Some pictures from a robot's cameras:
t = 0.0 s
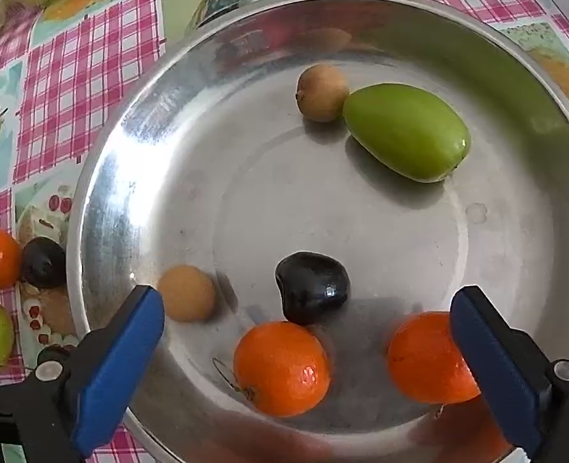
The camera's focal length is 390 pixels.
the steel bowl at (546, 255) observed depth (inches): 5.7
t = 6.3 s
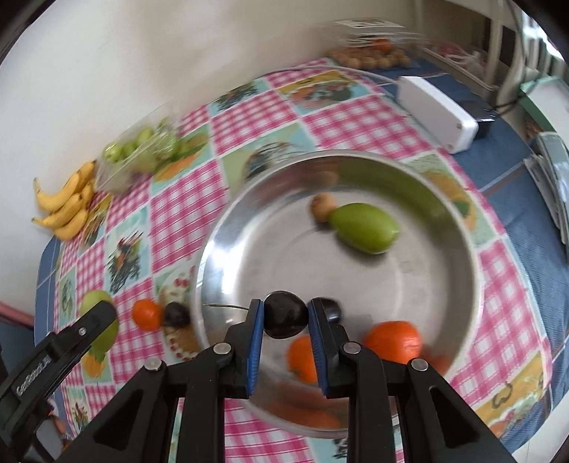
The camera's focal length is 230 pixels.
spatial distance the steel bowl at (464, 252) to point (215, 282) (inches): 8.3
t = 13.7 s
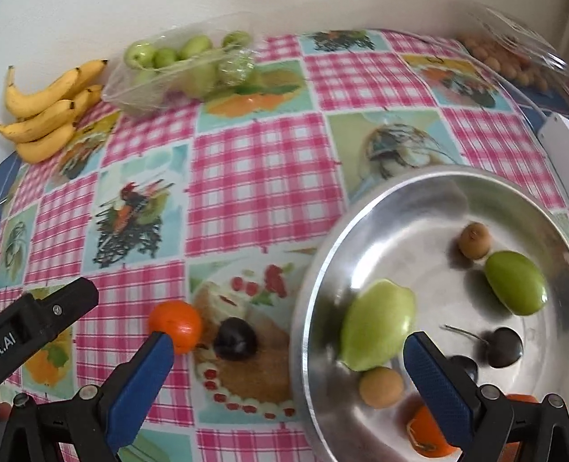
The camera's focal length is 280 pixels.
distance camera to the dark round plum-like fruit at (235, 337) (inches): 6.0
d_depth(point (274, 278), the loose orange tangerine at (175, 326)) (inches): 1.4
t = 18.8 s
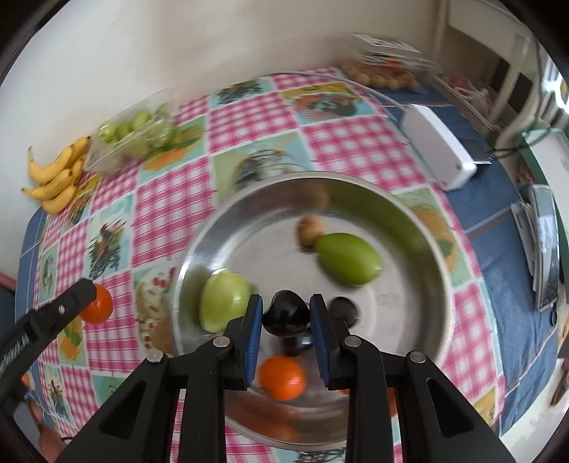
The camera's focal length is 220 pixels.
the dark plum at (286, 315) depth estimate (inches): 4.7
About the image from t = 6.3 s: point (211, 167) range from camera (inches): 11.2
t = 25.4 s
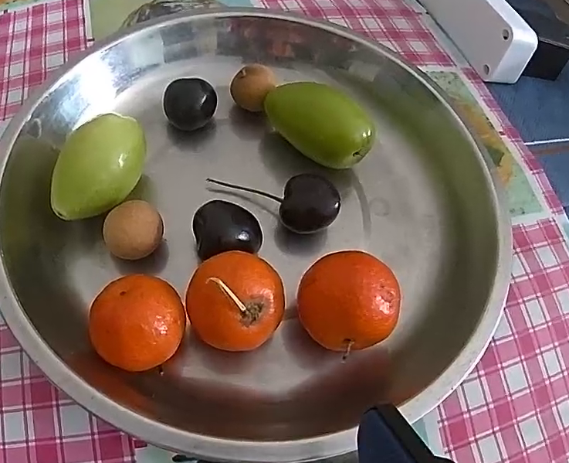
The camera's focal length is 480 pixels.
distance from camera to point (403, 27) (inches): 12.9
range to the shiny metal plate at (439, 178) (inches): 9.4
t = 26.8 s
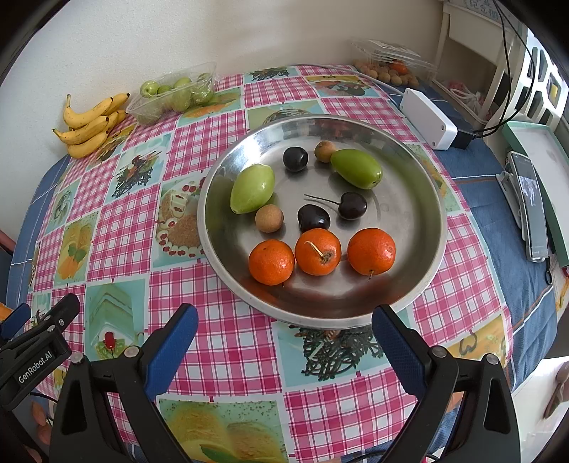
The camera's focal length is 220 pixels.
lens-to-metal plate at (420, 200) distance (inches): 7.5
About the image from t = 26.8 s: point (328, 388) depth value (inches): 5.6
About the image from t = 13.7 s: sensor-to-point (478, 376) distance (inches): 5.2
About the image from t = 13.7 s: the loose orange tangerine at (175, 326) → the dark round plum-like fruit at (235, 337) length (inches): 1.4
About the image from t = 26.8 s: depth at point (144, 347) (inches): 2.6
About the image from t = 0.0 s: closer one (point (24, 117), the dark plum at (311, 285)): dark plum at (311, 285)
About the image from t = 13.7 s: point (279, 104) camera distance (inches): 10.0
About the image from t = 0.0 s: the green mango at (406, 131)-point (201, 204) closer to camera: green mango at (406, 131)
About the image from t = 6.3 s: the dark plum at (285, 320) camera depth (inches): 4.6
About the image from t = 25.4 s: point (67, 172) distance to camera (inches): 7.3
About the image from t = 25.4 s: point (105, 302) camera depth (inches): 6.4
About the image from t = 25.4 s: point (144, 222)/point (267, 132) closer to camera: point (144, 222)
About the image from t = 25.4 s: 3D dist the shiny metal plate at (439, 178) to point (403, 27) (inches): 6.0
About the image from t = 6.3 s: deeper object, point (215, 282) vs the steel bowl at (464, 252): point (215, 282)
